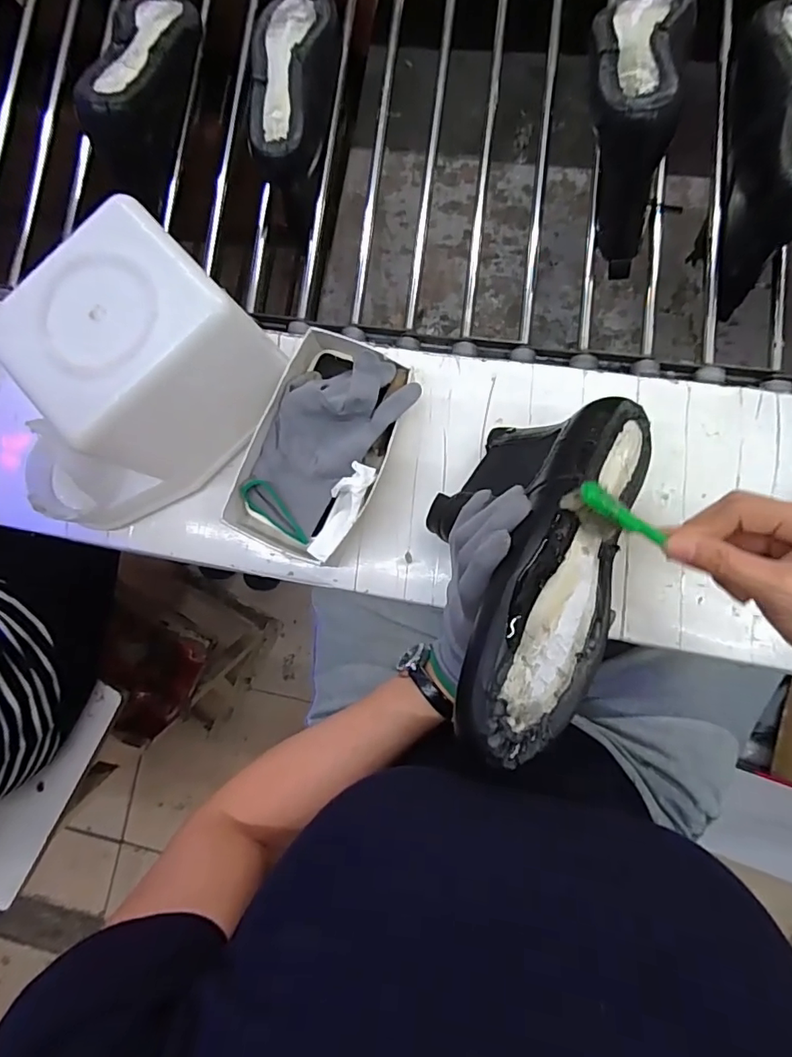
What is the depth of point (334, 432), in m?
0.427
